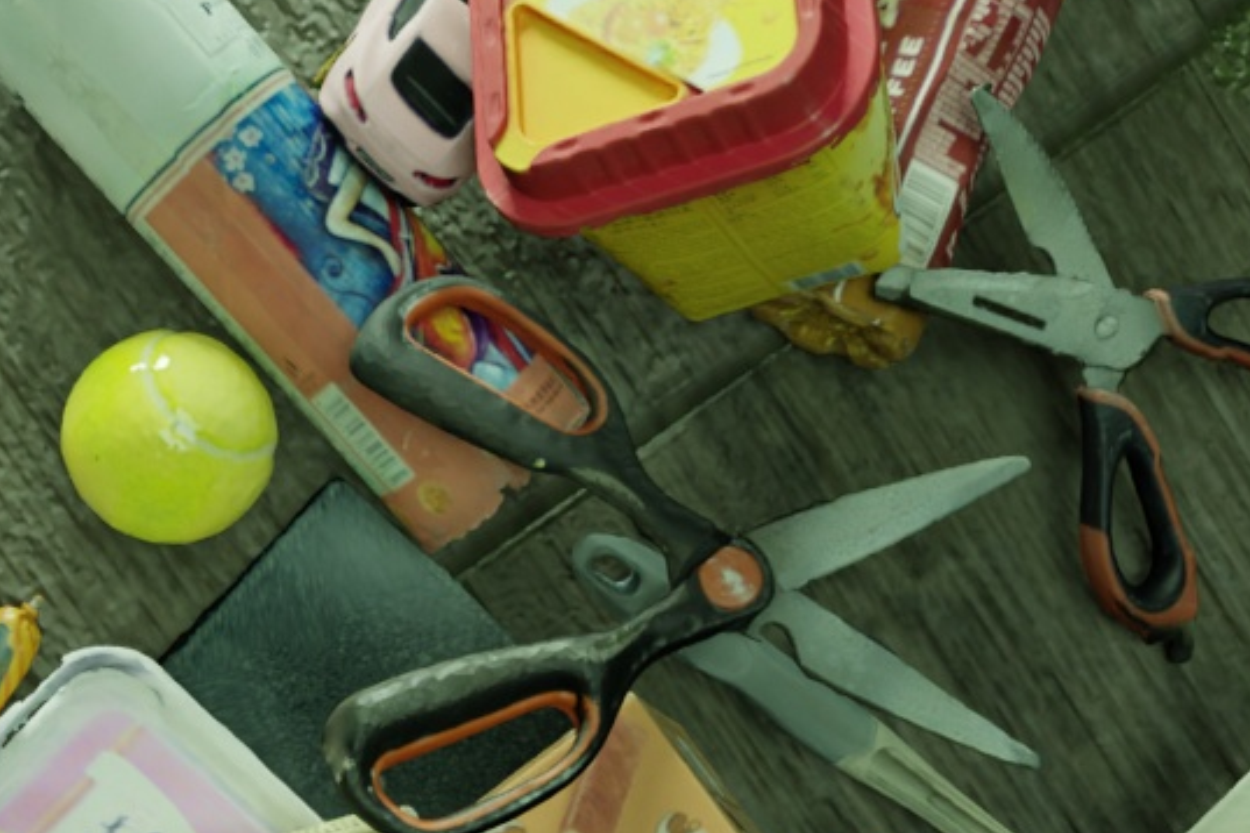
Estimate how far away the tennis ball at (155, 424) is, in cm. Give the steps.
Edge pixels: (58, 436), (279, 436)
Physical span: about 6.7 cm
Apparent span = 279 - 58 = 221 px
Focal length: about 2140 px
Distance from the camera = focal length * physical span / apparent span = 2140 * 6.7 / 221 = 64.9 cm
